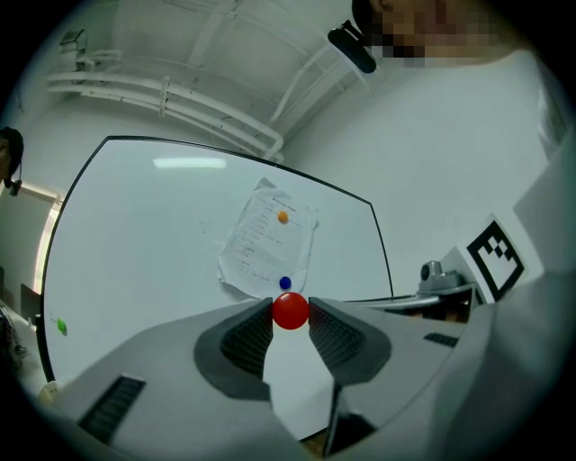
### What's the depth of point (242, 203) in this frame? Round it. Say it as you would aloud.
Thirty-three centimetres.

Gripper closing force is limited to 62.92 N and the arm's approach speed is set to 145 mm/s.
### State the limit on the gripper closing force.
The gripper closing force is limited to 62.92 N.

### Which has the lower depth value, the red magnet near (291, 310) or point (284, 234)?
The red magnet near (291, 310).

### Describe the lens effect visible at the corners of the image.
The corners are black and the view is curved, as with a fisheye lens.

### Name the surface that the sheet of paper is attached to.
a whiteboard

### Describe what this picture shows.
A gripper with a round red object between its fingertips faces a whiteboard where a sheet of paper hangs with an orange and a blue round magnet, in a room with white walls and overhead pipes.

